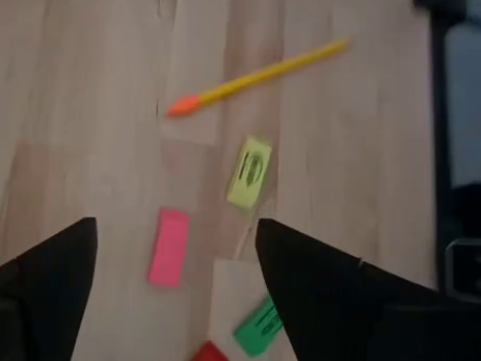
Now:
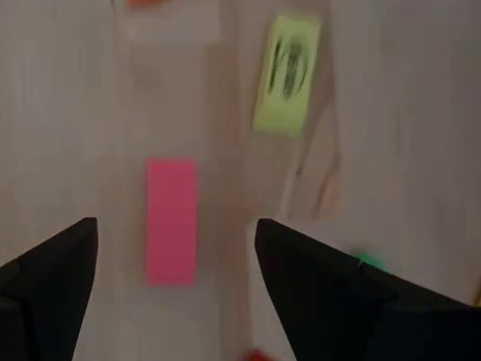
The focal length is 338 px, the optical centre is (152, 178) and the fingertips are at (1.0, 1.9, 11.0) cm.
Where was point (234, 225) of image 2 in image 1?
[206, 257]
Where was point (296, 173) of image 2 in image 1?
[248, 230]
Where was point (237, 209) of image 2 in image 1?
[209, 248]
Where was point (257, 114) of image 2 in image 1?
[229, 192]
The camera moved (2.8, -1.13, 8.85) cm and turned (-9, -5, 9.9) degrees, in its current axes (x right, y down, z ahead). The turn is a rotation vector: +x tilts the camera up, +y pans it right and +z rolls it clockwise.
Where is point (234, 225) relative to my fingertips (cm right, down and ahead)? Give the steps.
Match in image 1: (206, 257)
Lens distortion: small
Corrected for the turn = (206, 257) rotated by (9, 5, -9.9) degrees = (243, 191)
Disparity in y = 191 - 225 = -34 px
Pixels from centre = 191 - 178 = 13 px
Depth = (focal length * move down - pixels from centre * move ahead) / disparity = (338 * (-1.13) - 13 * 8.85) / (-34) = (-381.94 - 115.05) / (-34) = -496.99 / (-34) = 14.6 cm
Right of the camera = (x - centre x) * depth / focal length = (234 - 152) * 14.6 / 338 = 3.5 cm
Down from the camera = (y - centre y) * depth / focal length = (225 - 178) * 14.6 / 338 = 2.0 cm
Offset = (right, down, depth) - fingertips = (3.5, 2.0, 14.6) - (1.0, 1.9, 11.0) = (2.5, 0.1, 3.6) cm
Would the fingertips close on that exact spot? no
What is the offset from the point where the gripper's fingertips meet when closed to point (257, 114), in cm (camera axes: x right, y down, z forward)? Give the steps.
Match in image 1: (229, 192)
Lens distortion: small
Corrected for the turn = (229, 192) rotated by (9, 5, -9.9) degrees = (258, 122)
Disparity in y = 122 - 114 = 8 px, too small to triangulate
Depth ~ 14.3 cm
Right of the camera = (x - centre x) * depth / focal length = (257 - 152) * 14.3 / 338 = 4.4 cm
Down from the camera = (y - centre y) * depth / focal length = (114 - 178) * 14.3 / 338 = -2.7 cm
Offset = (right, down, depth) - fingertips = (4.4, -2.7, 14.3) - (1.0, 1.9, 11.0) = (3.4, -4.6, 3.3) cm
Would the fingertips close on that exact spot? no
